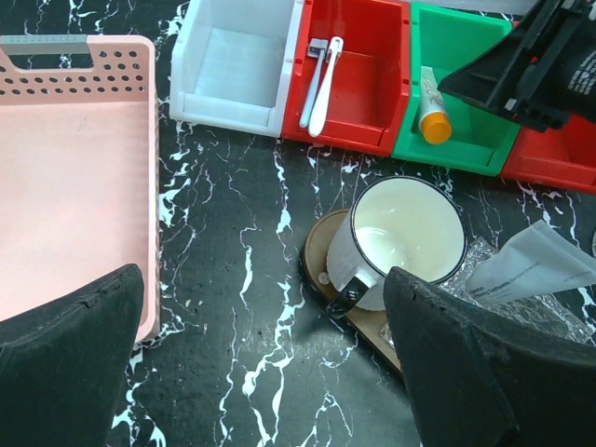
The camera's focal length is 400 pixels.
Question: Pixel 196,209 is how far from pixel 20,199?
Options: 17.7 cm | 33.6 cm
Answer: 17.7 cm

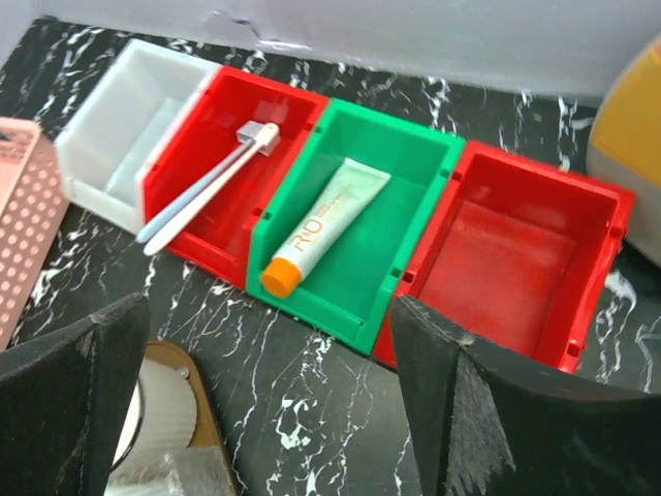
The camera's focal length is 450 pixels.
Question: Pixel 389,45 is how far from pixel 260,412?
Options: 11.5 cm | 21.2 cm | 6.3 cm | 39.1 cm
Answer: 39.1 cm

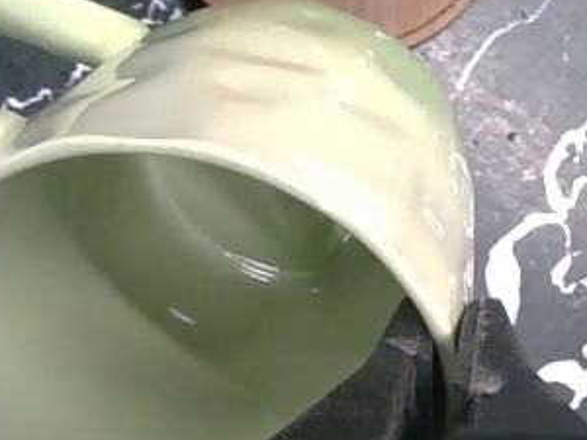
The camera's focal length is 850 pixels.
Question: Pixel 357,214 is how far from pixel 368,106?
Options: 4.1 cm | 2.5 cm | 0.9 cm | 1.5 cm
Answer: 2.5 cm

